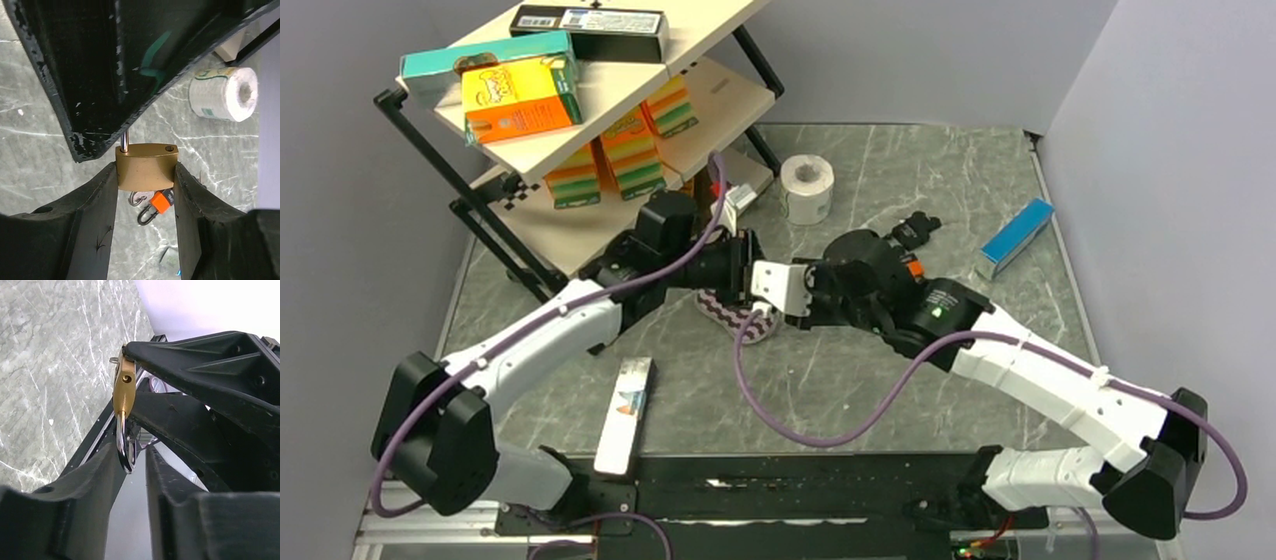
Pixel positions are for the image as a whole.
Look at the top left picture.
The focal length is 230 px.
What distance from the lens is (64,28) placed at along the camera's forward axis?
0.07m

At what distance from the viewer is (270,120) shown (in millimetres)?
608

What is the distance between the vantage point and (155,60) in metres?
0.08

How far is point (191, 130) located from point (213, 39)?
1.364 feet

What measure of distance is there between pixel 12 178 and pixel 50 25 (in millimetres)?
292

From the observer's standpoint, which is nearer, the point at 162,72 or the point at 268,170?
the point at 162,72

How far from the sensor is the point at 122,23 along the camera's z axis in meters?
0.07

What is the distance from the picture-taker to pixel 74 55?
7.4cm

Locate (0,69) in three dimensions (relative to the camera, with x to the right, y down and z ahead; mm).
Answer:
(-166, -84, 280)

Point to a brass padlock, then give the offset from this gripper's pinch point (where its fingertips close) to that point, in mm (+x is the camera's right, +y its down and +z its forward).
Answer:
[146, 166], offset (0, -2, -16)

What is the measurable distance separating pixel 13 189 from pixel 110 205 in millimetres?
251

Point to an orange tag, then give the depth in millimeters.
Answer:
(161, 202), 439 millimeters

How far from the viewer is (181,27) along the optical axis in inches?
2.85

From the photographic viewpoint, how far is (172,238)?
50.6cm

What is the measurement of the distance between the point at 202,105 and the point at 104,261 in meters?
0.38

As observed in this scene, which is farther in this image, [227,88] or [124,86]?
[227,88]

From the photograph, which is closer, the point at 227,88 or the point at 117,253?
the point at 227,88

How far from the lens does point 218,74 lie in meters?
0.41

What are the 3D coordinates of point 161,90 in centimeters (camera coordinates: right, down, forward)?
(0.8, -1.9, 8.5)
